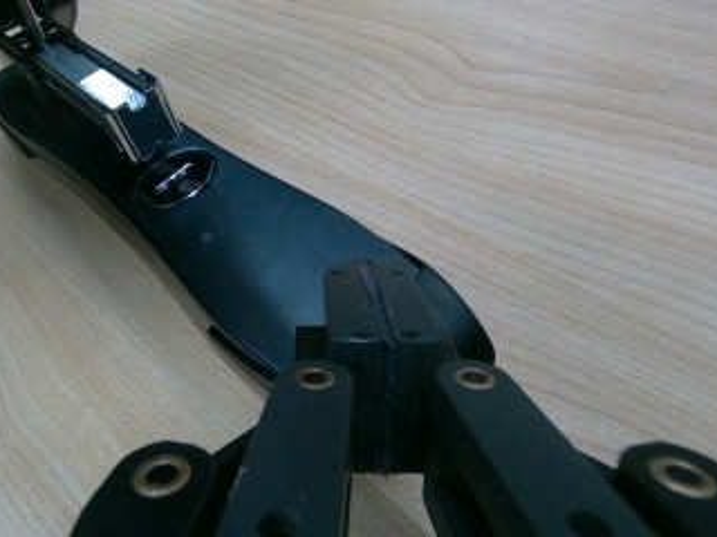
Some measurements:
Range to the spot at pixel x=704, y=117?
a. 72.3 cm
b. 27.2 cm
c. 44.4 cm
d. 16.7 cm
d.
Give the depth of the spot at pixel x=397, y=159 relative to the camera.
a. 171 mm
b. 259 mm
a.
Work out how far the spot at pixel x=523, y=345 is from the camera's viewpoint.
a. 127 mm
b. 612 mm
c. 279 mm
a.
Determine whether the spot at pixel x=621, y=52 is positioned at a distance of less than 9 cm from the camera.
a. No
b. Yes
a.
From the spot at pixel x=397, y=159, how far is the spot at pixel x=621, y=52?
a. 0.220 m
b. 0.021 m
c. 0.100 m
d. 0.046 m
c.
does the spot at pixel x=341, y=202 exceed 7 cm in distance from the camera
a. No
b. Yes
b.
